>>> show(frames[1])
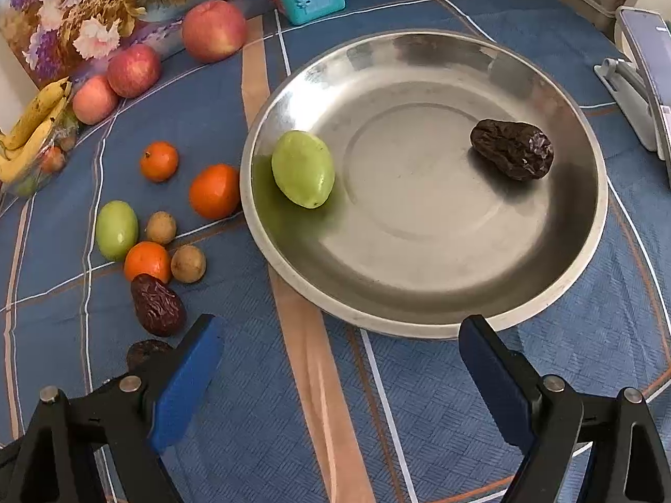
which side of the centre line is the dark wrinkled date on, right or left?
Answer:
right
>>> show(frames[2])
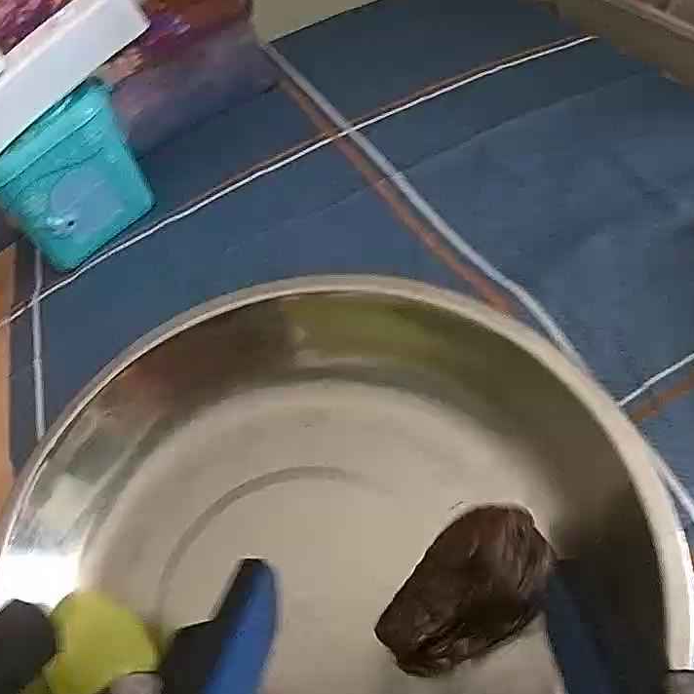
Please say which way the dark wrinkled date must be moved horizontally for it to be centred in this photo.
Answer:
left
